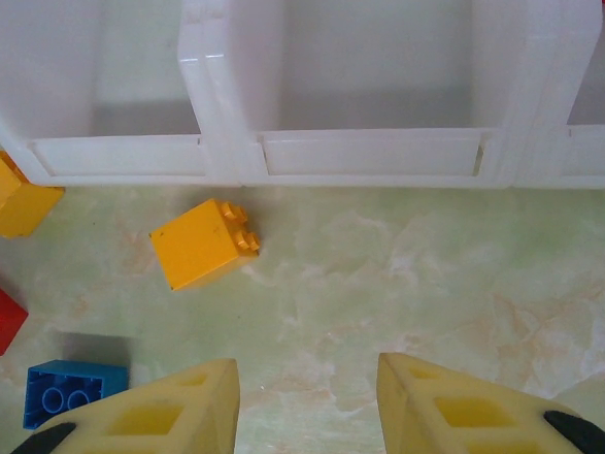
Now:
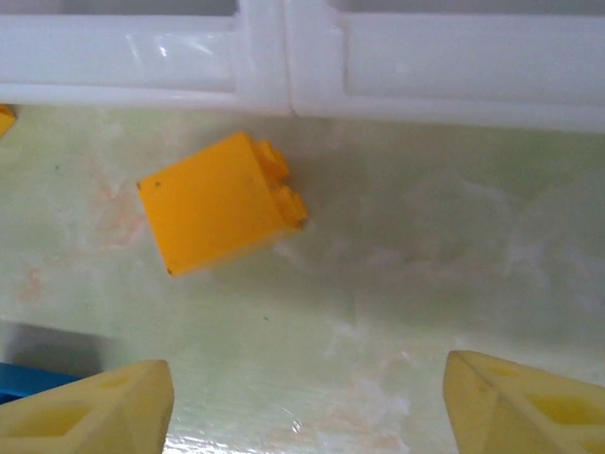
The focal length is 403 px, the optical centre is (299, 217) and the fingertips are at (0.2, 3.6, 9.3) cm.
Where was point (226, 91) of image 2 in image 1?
[200, 175]
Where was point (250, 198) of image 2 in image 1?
[219, 239]
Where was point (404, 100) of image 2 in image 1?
[305, 177]
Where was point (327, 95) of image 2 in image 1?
[259, 176]
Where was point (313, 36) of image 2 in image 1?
[245, 146]
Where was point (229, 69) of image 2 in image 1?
[200, 164]
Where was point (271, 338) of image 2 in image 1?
[242, 330]
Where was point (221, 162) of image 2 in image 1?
[199, 219]
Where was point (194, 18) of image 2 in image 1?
[177, 136]
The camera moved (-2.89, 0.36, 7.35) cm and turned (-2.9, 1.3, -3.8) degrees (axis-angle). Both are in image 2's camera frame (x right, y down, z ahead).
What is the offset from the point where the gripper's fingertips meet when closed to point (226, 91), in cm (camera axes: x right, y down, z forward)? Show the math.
Match in image 1: (200, 175)
Lens distortion: small
Corrected for the turn = (200, 175) rotated by (2.9, -1.3, 3.8) degrees = (193, 147)
Shift in y = 147 - 91 = 56 px
Pixels from centre = 147 - 217 = -70 px
Depth = (focal length * move down - pixels from centre * move ahead) / shift = (403 * 0.36 - (-70) * 7.35) / 56 = (145.08 - (-514.5)) / 56 = 659.58 / 56 = 11.8 cm
Right of the camera = (x - centre x) * depth / focal length = (226 - 299) * 11.8 / 403 = -2.1 cm
Down from the camera = (y - centre y) * depth / focal length = (91 - 217) * 11.8 / 403 = -3.7 cm
Offset = (right, down, depth) - fingertips = (-2.1, -3.7, 11.8) - (0.2, 3.6, 9.3) = (-2.3, -7.3, 2.5) cm
Between the fingers? no
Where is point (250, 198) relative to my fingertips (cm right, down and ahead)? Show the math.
Match in image 1: (219, 239)
Lens distortion: small
Corrected for the turn = (219, 239) rotated by (2.9, -1.3, 3.8) degrees = (209, 213)
Shift in x = 209 - 250 = -41 px
Pixels from centre = 209 - 299 = -90 px
Depth = (focal length * move right - pixels from centre * move ahead) / shift = (403 * (-2.89) - (-90) * 7.35) / (-41) = (-1164.67 - (-661.5)) / (-41) = -503.17 / (-41) = 12.3 cm
Right of the camera = (x - centre x) * depth / focal length = (250 - 299) * 12.3 / 403 = -1.5 cm
Down from the camera = (y - centre y) * depth / focal length = (198 - 217) * 12.3 / 403 = -0.6 cm
Offset = (right, down, depth) - fingertips = (-1.5, -0.6, 12.3) - (0.2, 3.6, 9.3) = (-1.7, -4.2, 3.0) cm
Between the fingers? no
